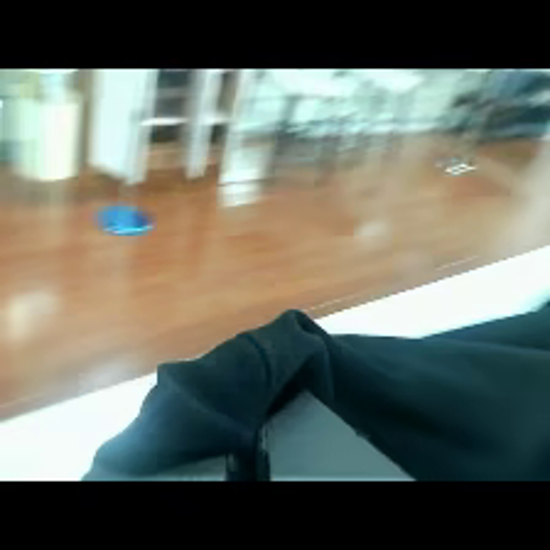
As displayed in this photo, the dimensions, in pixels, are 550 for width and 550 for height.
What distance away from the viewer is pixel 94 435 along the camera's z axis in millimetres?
886

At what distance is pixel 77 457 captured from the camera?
0.849 m
